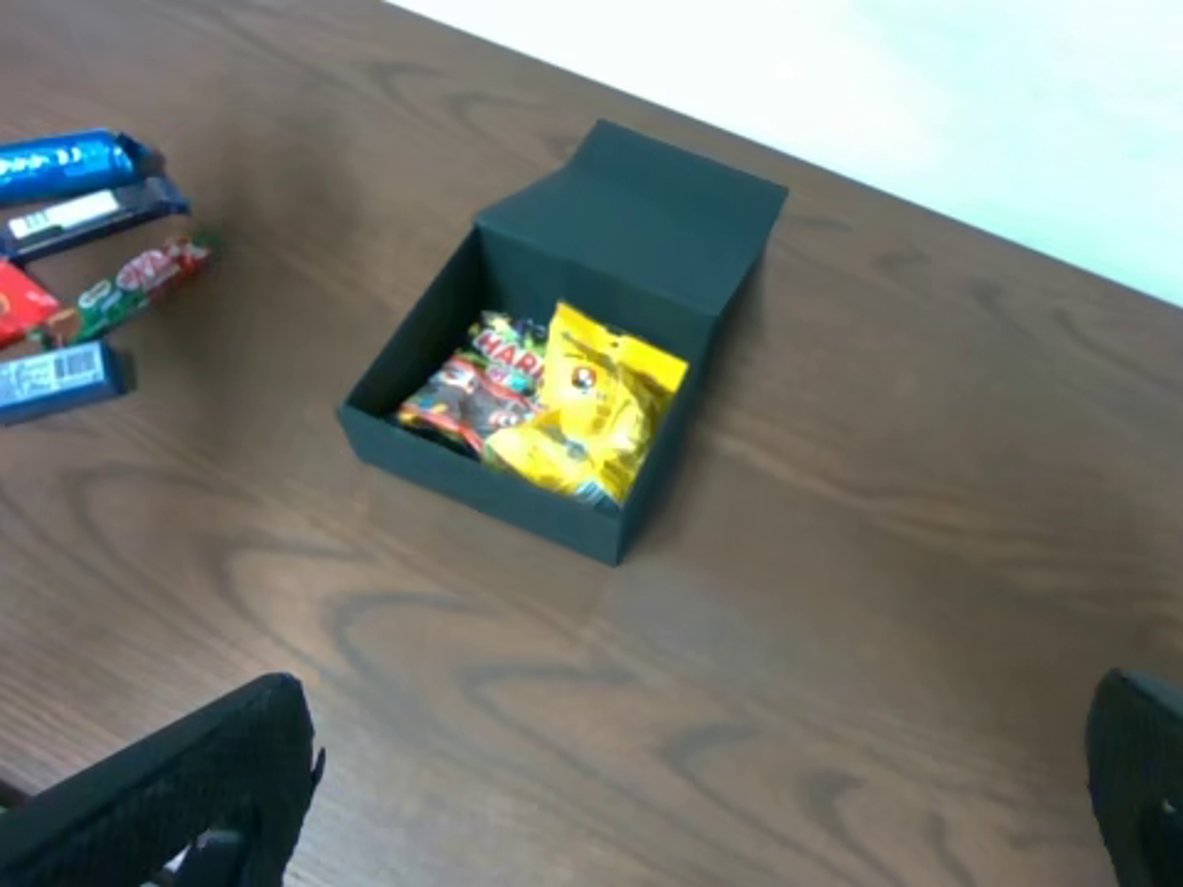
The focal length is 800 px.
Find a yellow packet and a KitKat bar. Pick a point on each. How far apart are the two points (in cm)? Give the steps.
Yellow packet: at (609, 380), depth ≈ 58.2 cm
KitKat bar: at (156, 272), depth ≈ 61.3 cm
Difference in the image plane ≈ 36.5 cm
Depth difference = 61.3 − 58.2 = 3.1 cm
Straight-line distance = √(difference in the image plane² + depth difference²) = √(36.5² + 3.1²) = 36.6 cm
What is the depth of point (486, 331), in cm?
63.1
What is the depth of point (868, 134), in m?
0.760
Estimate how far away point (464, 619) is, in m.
0.529
